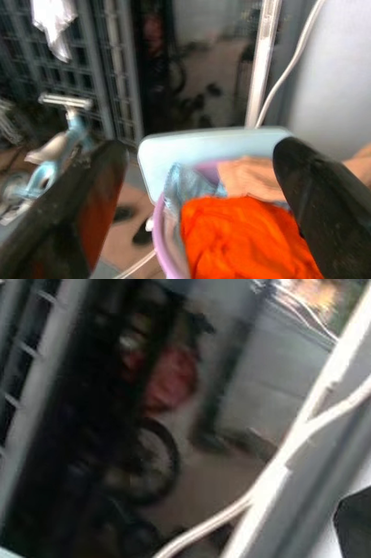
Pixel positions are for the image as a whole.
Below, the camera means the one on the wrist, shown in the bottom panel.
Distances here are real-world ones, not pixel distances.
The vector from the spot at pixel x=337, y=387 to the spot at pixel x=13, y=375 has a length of 83.5 cm.
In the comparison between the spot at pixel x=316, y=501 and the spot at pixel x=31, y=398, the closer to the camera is the spot at pixel x=316, y=501.
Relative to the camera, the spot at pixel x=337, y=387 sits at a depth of 82.7 cm.
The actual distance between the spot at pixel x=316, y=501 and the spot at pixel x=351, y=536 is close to 74.9 cm.
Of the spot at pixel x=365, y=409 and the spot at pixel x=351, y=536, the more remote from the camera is the spot at pixel x=365, y=409.
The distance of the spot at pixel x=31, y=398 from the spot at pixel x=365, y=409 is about 77.2 cm.
